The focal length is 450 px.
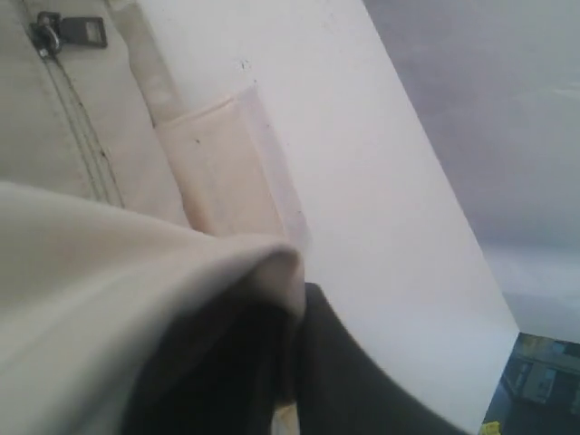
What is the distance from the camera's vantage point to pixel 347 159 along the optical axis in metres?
0.339

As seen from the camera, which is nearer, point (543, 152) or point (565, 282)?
point (543, 152)

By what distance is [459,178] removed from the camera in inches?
20.35

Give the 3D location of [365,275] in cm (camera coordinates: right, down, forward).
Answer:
(5.9, 6.1, 34.7)

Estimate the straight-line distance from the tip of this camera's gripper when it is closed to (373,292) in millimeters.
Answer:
245

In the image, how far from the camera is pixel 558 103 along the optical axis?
0.386m

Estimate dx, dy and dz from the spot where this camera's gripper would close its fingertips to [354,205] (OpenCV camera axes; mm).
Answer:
(51, -26, 223)

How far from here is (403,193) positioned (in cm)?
38.2

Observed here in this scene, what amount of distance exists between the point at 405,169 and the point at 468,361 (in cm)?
20.2

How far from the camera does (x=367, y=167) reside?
1.157ft

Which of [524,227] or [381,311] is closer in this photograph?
[381,311]

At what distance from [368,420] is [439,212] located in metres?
0.375

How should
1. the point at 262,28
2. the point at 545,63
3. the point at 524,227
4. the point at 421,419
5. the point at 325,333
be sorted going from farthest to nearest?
the point at 524,227 > the point at 545,63 > the point at 262,28 > the point at 325,333 > the point at 421,419

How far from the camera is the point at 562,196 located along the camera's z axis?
454mm

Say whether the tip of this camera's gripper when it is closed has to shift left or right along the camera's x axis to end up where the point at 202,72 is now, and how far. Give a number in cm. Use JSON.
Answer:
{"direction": "left", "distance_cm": 5.0}

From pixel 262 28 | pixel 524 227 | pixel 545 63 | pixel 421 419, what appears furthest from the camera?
pixel 524 227

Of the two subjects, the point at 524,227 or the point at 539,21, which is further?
the point at 524,227

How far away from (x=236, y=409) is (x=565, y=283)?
1.934 ft

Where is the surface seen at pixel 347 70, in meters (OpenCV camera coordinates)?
(0.044, -0.097, 0.340)

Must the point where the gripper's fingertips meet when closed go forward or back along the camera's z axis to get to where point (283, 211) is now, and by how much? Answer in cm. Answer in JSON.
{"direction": "forward", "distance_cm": 17.6}

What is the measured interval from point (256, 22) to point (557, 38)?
0.782ft

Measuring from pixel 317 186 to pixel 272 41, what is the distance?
0.337ft

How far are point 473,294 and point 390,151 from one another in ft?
0.598

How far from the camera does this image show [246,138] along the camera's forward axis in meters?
0.268

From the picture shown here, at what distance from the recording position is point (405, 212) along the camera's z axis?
382 millimetres

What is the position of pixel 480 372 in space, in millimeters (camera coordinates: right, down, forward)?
(190, 174, 448)

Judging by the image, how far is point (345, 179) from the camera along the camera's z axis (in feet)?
1.106
